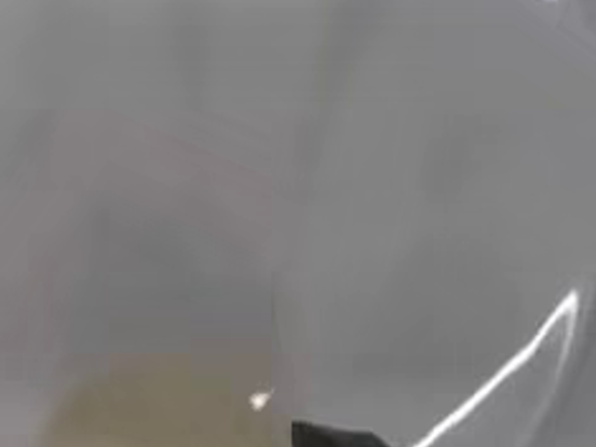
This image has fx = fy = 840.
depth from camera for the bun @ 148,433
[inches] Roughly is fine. The bun @ 148,433 sits about 11 inches away.
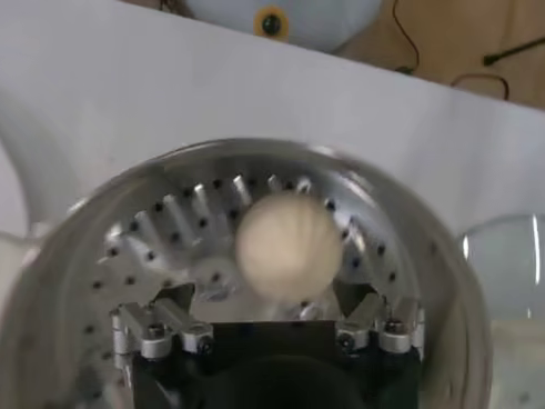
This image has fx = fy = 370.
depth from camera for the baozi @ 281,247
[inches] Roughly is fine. The baozi @ 281,247 sits about 9 inches away.
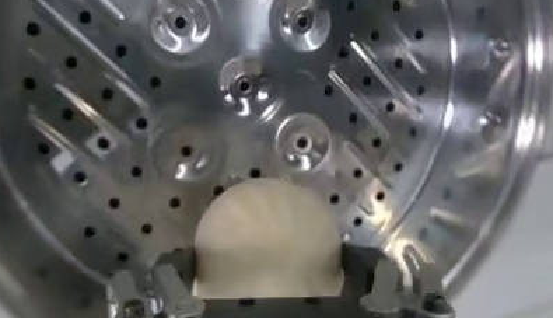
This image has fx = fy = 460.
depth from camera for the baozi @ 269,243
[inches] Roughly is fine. The baozi @ 269,243 sits about 9 inches away.
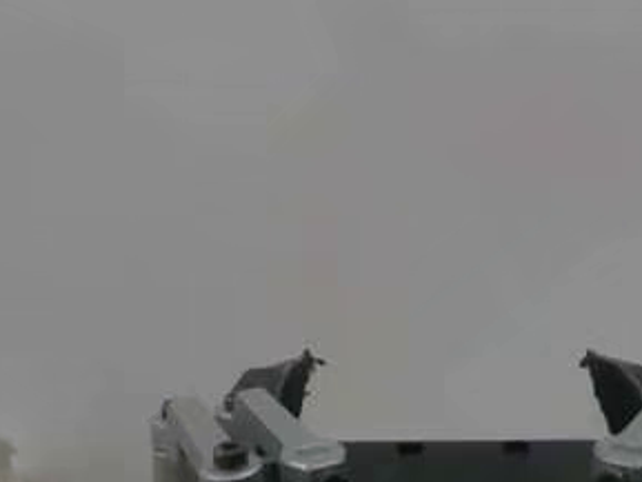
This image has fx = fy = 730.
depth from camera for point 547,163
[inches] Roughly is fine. Point 547,163 sits about 26 inches away.
